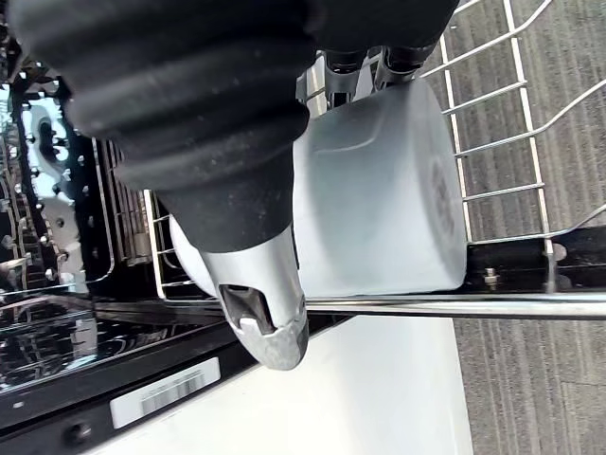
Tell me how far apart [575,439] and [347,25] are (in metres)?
0.835

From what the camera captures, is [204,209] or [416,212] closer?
[204,209]

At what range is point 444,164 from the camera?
0.337 feet

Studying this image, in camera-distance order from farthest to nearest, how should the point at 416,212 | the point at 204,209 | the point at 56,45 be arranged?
the point at 416,212 → the point at 204,209 → the point at 56,45

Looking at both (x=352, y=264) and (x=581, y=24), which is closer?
(x=352, y=264)

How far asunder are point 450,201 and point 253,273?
0.075 m

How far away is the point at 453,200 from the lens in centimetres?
10.3

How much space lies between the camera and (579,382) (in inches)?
20.90

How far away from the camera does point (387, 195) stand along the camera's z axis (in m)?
0.086

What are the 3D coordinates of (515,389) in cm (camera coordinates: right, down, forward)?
(45.7, 31.2, 58.6)

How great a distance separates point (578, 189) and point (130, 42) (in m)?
0.685

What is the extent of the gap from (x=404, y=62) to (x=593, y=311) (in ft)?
0.334

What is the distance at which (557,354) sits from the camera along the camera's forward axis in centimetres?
54.7

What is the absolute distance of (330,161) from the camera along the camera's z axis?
9.6cm

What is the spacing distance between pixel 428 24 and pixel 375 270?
69mm

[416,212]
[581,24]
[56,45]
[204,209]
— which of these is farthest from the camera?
[581,24]

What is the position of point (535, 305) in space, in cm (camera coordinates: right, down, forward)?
(7.5, 2.1, 8.8)

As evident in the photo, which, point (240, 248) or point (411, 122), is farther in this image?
point (411, 122)

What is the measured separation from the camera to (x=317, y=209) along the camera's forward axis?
9.7cm

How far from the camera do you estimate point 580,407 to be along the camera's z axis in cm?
53.0

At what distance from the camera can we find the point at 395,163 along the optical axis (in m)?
0.086

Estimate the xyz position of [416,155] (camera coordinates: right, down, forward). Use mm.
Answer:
(37, -25, 87)

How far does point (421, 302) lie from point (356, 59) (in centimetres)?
9.7
